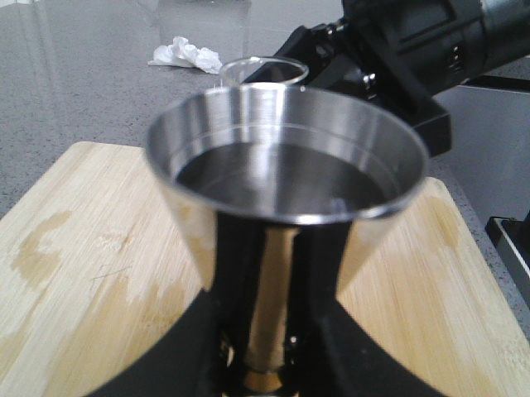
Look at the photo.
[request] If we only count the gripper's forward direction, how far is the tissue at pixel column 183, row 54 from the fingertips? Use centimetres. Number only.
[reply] 41.5
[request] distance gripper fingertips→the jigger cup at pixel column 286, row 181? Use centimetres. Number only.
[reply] 4.2
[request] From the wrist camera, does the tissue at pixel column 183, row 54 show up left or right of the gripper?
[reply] left
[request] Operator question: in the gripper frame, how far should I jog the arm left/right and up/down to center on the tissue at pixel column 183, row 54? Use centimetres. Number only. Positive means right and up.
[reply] (-9.2, 4.3)
